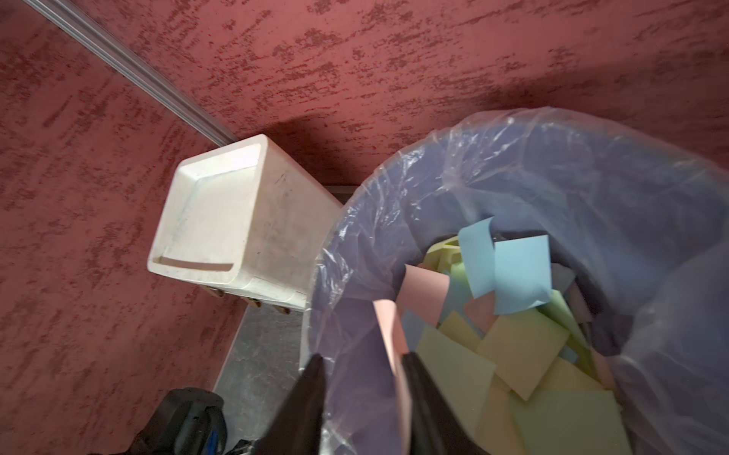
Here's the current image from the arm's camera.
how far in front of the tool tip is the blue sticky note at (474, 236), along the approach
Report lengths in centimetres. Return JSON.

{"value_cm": 17.1}

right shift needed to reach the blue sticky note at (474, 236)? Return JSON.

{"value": true}

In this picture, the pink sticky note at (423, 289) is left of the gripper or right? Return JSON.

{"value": "right"}

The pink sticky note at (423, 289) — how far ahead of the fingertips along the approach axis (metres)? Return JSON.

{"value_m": 0.153}

